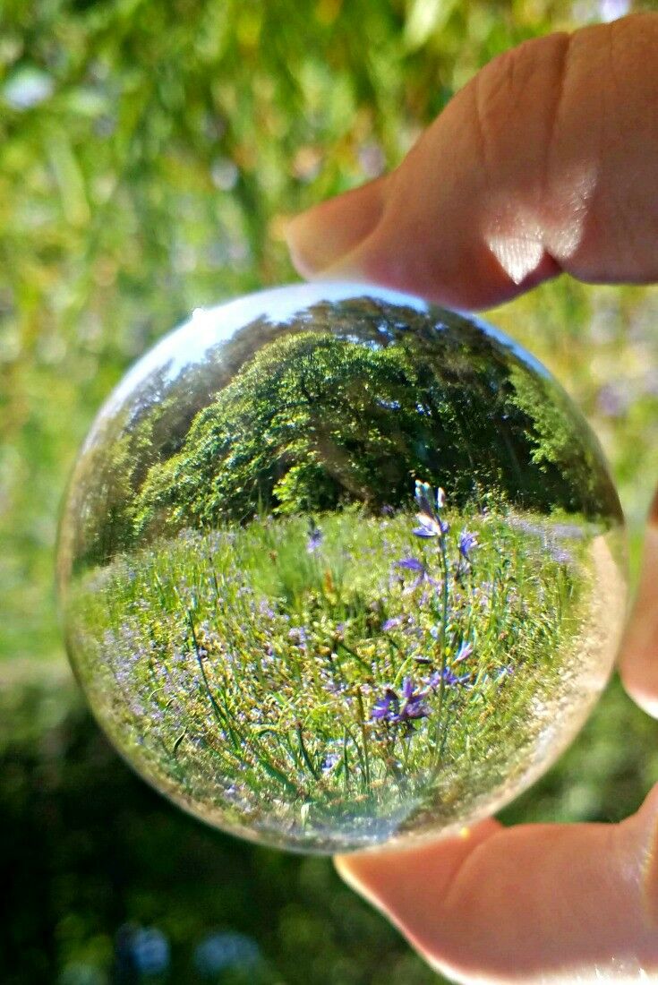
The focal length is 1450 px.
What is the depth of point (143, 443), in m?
0.156
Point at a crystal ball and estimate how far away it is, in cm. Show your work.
Pixel: (342, 567)
Edges: (117, 389), (567, 744)
Size in pixels = √((567 − 117)² + (744 − 389)²) = 573 px
Actual size ≈ 6.0 cm
Distance from the camera = focal length × actual size ÷ size in pixels = 1450 × 6.0 ÷ 573 = 15.2 cm
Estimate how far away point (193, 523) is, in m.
0.149
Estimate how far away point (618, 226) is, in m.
0.169
